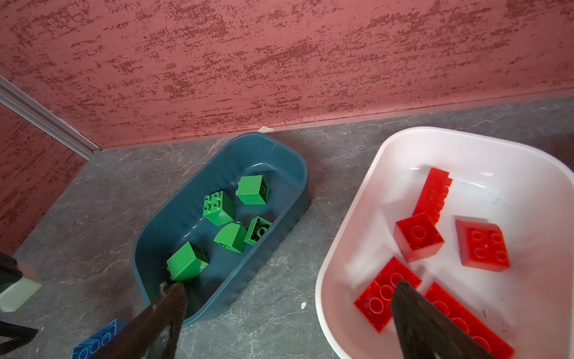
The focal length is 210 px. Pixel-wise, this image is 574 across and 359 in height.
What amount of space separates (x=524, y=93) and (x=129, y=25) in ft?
2.039

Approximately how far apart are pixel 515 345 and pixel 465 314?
0.130 feet

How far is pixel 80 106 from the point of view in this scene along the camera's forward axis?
0.509 meters

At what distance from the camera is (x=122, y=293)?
0.332m

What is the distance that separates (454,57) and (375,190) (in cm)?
22.2

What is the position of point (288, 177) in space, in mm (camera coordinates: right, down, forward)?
(3, -3, 345)

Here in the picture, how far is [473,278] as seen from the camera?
0.218m

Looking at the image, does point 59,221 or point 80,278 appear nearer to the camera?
point 80,278

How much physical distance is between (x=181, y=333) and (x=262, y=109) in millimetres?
365

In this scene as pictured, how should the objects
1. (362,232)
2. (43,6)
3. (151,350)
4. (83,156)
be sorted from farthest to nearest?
(83,156), (43,6), (362,232), (151,350)

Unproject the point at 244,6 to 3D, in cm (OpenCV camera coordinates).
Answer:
(-5.8, -22.2, 28.7)

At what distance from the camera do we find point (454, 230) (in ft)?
0.799

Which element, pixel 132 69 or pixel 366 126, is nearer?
pixel 366 126

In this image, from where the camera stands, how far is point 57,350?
1.024ft

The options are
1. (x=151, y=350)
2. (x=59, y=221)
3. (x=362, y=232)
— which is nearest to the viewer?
(x=151, y=350)

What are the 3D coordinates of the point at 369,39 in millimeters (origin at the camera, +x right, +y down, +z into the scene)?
(117, -186, 298)

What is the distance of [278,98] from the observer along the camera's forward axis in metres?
0.403

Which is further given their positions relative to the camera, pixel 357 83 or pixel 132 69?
pixel 132 69

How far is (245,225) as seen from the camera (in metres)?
0.329

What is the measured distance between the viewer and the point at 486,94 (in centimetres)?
34.0

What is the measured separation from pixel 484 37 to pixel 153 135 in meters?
0.678

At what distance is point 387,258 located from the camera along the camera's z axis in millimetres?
249

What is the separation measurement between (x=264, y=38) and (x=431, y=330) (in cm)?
35.8
